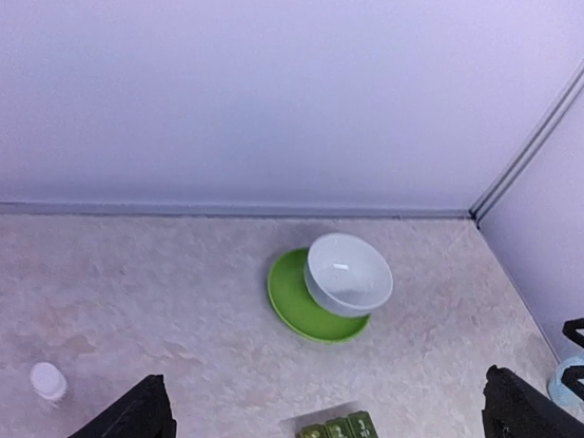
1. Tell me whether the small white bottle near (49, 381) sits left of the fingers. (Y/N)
Y
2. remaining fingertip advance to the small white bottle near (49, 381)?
9.4 cm
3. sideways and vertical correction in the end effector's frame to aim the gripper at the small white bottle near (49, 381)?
left 24.6 cm and down 15.7 cm
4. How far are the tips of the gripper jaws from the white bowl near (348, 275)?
42.4 cm
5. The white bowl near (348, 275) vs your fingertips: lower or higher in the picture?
higher
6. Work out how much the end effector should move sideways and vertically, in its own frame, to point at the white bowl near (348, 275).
right 3.7 cm and down 21.9 cm
